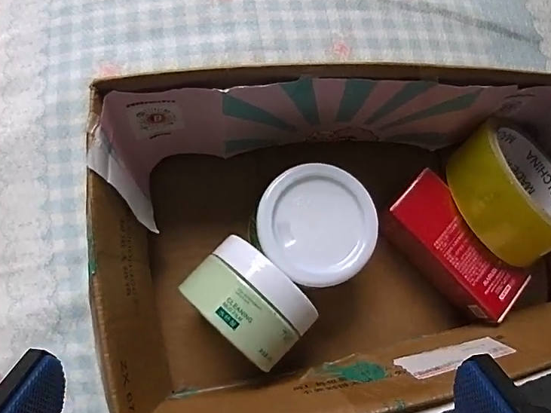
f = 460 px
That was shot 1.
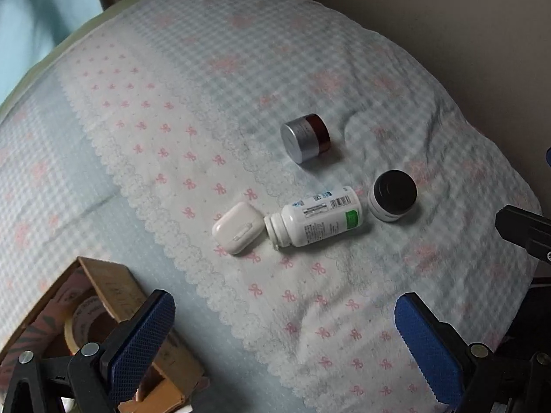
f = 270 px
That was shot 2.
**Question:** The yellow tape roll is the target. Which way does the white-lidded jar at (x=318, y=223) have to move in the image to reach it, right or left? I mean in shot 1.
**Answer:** Right

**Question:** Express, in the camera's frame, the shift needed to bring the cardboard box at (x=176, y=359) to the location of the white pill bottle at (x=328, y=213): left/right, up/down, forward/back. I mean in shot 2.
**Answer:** Right 15.5 centimetres, up 14.6 centimetres, forward 5.5 centimetres

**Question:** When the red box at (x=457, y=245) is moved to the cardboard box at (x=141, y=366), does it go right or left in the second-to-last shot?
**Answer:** Left

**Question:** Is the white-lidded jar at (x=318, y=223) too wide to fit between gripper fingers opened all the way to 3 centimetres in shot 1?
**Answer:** Yes

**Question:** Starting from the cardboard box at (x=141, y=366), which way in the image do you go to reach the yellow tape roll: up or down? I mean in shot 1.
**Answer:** Up

